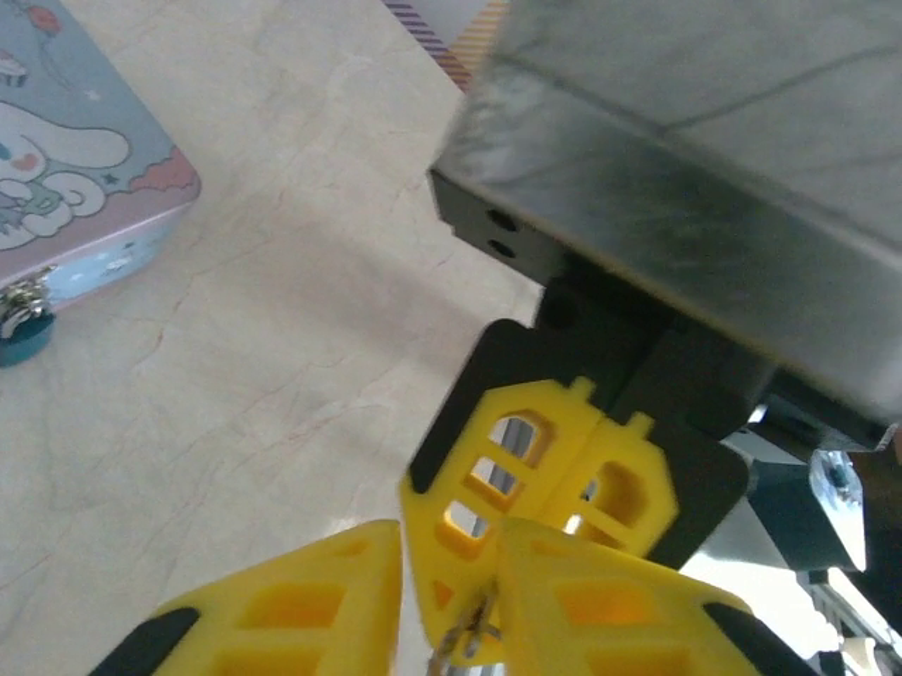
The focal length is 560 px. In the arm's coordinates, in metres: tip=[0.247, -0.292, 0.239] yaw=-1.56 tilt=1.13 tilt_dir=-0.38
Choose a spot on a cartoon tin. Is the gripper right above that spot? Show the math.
Cartoon tin: at (78, 155)
Going straight down, the gripper lands at: (127, 622)
Offset right in the picture ~ -0.082 m
Offset up in the picture ~ 0.167 m
Picture right, in the arm's axes = (cos(yaw), sin(yaw)) = (cos(-1.56), sin(-1.56)) = (0.011, -1.000)
Picture up, in the arm's axes = (-sin(yaw), cos(yaw)) = (1.000, 0.011)
Move = offset right * picture right + offset up * picture up = -0.082 * (0.011, -1.000) + 0.167 * (1.000, 0.011) = (0.166, 0.084) m
New position = tip + move = (0.247, -0.292) + (0.166, 0.084) = (0.413, -0.208) m
Distance to move = sqrt(0.166**2 + 0.084**2) = 0.186 m
Lined up (within 0.02 m)? 0.186 >= 0.02, so no
